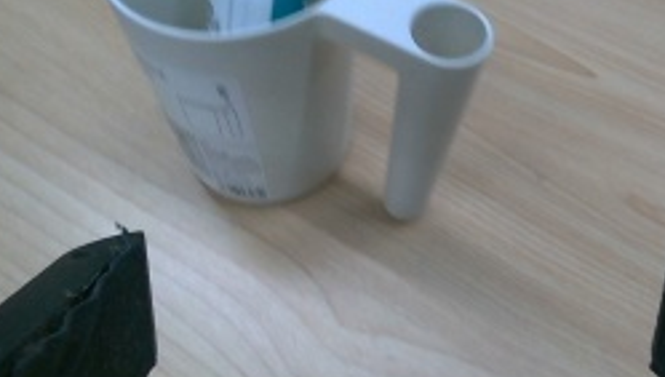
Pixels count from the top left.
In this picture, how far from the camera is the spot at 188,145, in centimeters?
about 20.5 centimeters
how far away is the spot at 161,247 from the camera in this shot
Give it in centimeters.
about 22.7 centimeters
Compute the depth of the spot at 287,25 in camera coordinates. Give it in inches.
about 5.8 inches
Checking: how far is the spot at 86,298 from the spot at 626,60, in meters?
about 0.270 meters
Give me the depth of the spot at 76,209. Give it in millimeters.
about 238 millimeters
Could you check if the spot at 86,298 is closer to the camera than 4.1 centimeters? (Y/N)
N
